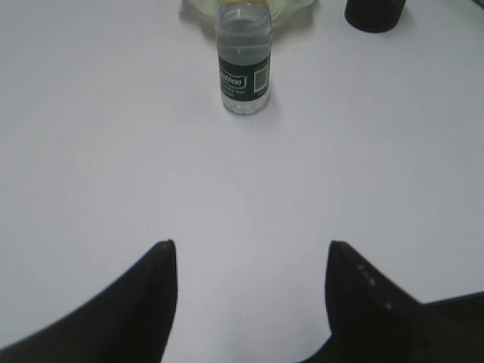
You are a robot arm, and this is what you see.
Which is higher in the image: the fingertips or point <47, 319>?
The fingertips.

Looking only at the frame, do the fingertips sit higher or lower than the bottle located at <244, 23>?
Lower.

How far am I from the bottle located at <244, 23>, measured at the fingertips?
About 11.4 in.

